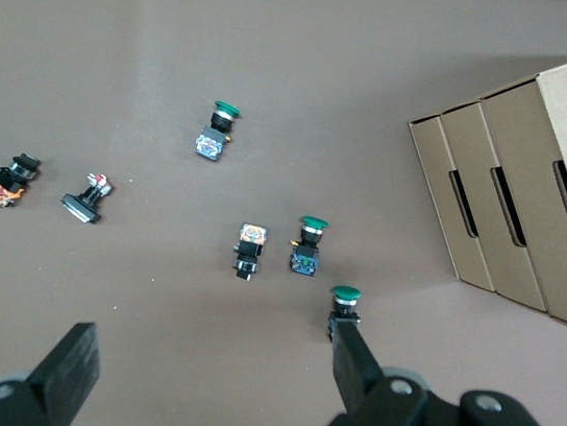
Would moving the gripper left in the camera's view bring it closer to the green-capped buttons located at (310, 244)?
[A] yes
[B] no

B

A card covers exactly one half of the image, left or right. Which half must it be if the part of the cardboard boxes located at (516, 199) is showing?
[A] left
[B] right

A

If you stood beside the camera facing the same way as the lens, which side is the cardboard boxes located at (516, 199) on, right or left?
[A] left
[B] right

B

